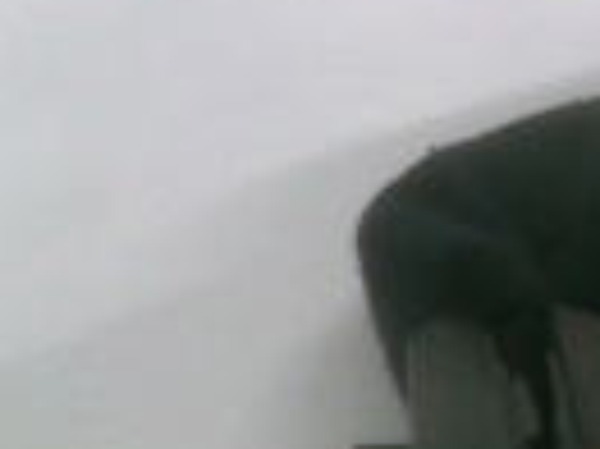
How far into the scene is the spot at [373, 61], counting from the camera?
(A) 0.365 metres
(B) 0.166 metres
(B)
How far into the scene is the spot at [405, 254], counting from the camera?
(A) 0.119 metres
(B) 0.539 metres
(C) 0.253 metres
(A)
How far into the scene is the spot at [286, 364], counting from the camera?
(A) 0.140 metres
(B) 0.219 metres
(A)
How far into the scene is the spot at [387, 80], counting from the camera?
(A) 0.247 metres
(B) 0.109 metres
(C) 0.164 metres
(C)
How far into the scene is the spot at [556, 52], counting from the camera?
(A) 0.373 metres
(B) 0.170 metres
(B)
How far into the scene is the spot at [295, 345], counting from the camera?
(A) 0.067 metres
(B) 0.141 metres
(B)
